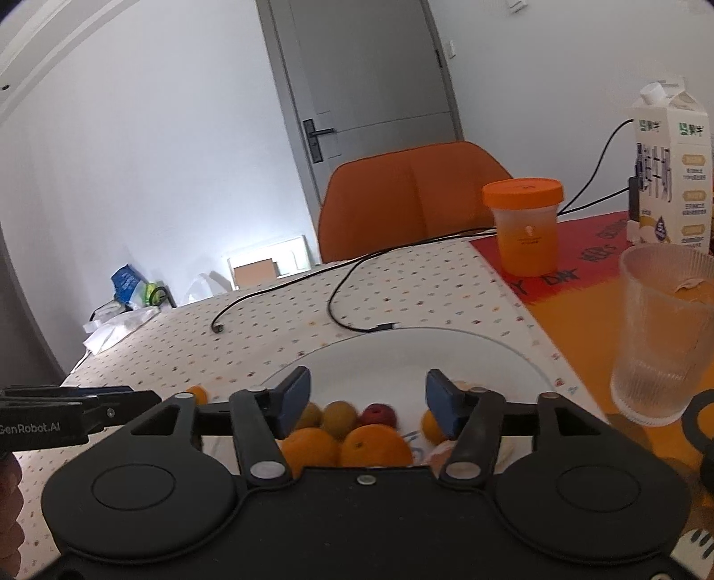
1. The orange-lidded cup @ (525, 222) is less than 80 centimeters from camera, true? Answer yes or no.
yes
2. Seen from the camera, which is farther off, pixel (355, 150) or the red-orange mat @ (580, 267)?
pixel (355, 150)
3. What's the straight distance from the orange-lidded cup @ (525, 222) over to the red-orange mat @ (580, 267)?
approx. 10.4 centimeters
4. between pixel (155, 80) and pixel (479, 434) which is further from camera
pixel (155, 80)
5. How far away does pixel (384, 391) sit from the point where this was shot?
approx. 23.7 centimeters
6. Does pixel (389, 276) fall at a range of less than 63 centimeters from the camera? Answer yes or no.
yes
